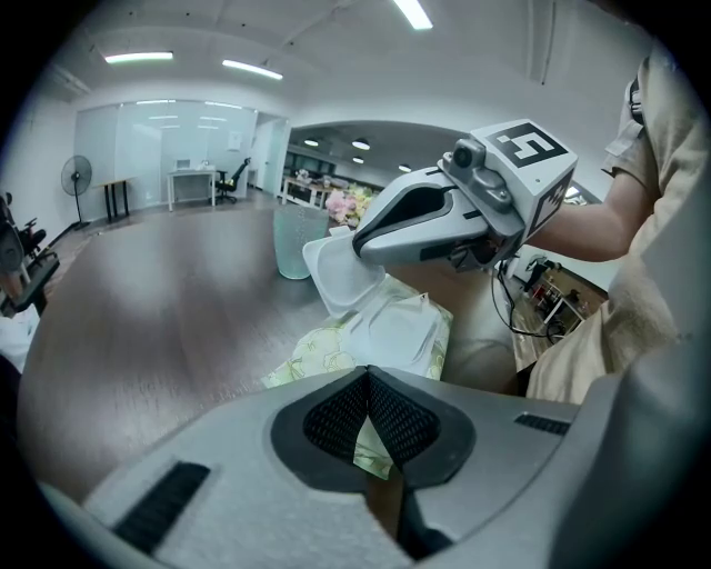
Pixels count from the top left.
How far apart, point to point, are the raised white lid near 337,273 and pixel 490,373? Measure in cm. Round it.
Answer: 26
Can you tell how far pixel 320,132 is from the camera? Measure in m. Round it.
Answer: 3.76
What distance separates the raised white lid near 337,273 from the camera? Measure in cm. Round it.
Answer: 13
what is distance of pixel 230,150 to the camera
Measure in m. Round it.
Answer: 2.80
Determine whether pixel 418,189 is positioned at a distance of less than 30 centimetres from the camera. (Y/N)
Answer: Y
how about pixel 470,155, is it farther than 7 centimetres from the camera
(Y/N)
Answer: Y
